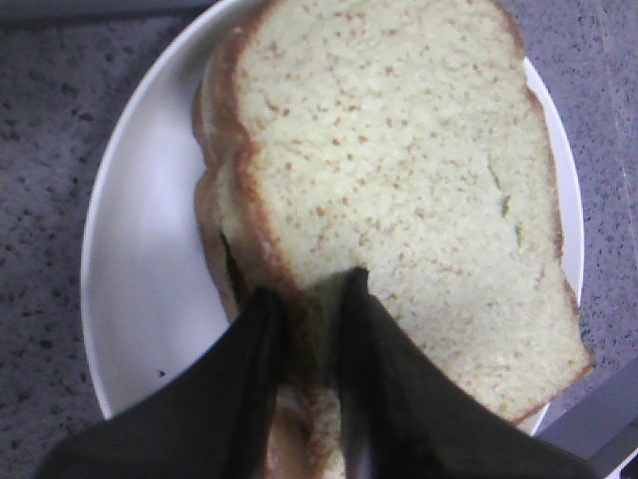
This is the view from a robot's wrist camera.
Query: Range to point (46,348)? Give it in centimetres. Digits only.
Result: 12.6
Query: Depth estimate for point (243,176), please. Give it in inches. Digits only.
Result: 4.3
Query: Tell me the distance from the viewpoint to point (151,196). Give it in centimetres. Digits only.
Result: 13.3
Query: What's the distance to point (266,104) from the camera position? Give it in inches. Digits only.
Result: 4.4
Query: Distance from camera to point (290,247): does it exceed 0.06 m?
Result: Yep.
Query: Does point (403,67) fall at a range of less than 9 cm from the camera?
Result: Nope.
